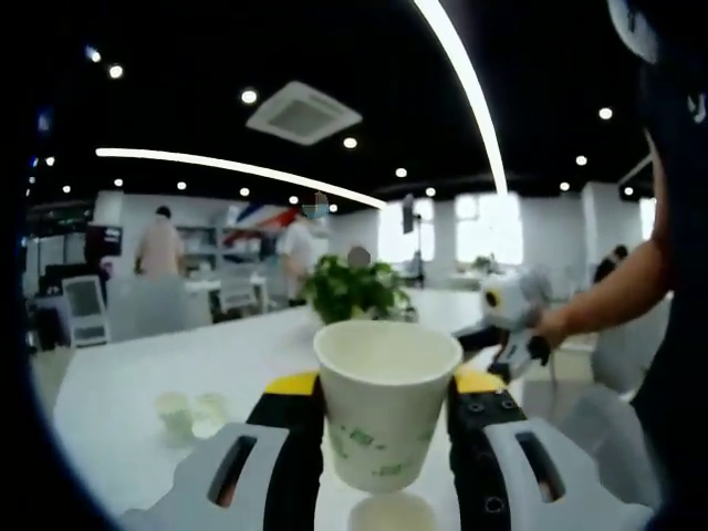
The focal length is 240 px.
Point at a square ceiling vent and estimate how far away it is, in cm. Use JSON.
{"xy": [301, 115], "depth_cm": 189.3}
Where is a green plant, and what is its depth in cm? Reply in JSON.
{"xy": [340, 290], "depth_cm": 70.1}
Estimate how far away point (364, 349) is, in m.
0.116
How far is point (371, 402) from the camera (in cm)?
7.6
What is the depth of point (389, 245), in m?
6.034
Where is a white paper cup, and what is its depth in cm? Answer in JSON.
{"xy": [377, 414], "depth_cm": 7.7}
